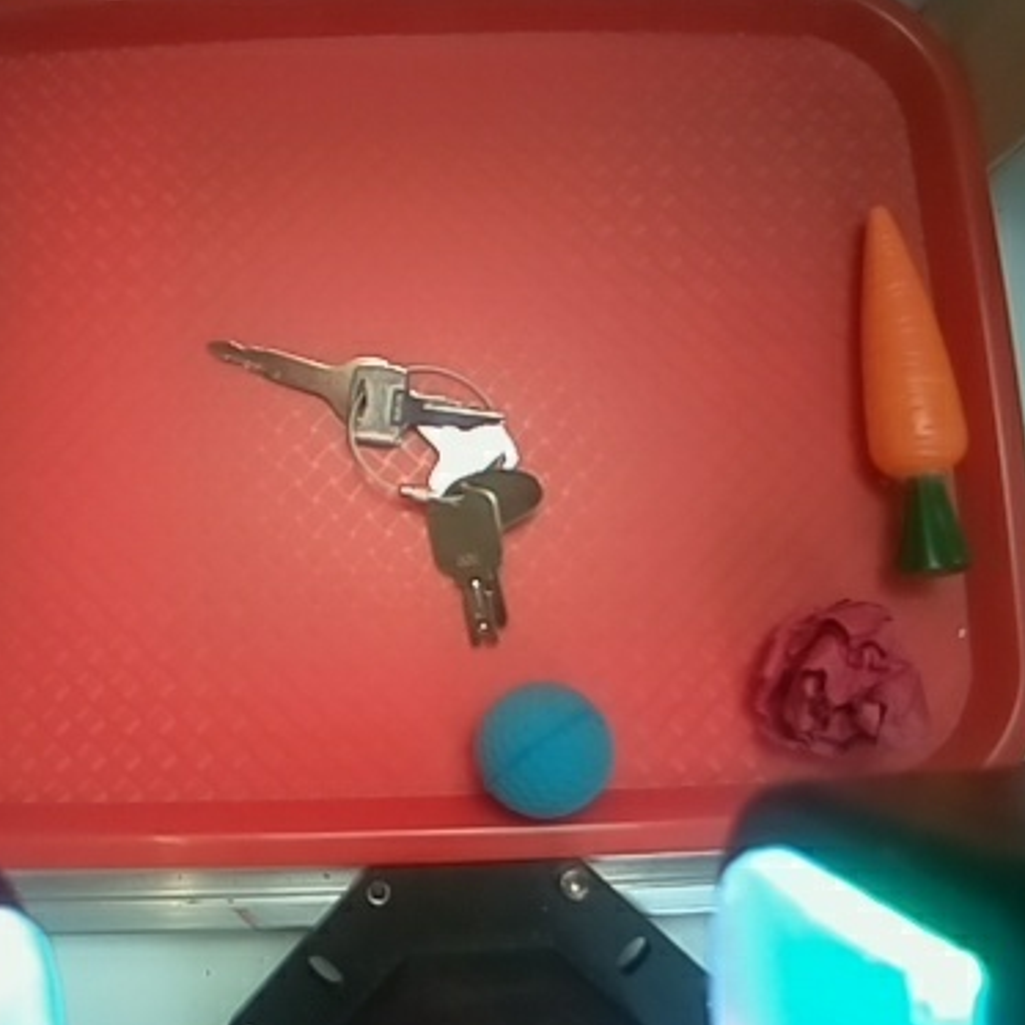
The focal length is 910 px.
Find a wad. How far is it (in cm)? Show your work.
Location: (839, 682)
Edge pixels: (751, 681), (921, 681)
Size in pixels = 921 - 751 = 170 px
True size ≈ 4.8 cm
Distance from the camera = focal length × true size / size in pixels = 910 × 4.8 / 170 = 25.7 cm
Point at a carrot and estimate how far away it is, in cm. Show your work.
Location: (908, 388)
Edge pixels: (862, 399), (955, 386)
Size in pixels = √((955 - 862)² + (399 - 386)²) = 94 px
True size ≈ 2.8 cm
Distance from the camera = focal length × true size / size in pixels = 910 × 2.8 / 94 = 27.1 cm
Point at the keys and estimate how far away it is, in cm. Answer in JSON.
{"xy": [416, 463], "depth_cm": 30.0}
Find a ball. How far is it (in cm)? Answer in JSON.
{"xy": [542, 754], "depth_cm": 26.4}
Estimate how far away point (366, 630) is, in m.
0.297
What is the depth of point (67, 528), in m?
0.301
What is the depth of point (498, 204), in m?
0.309
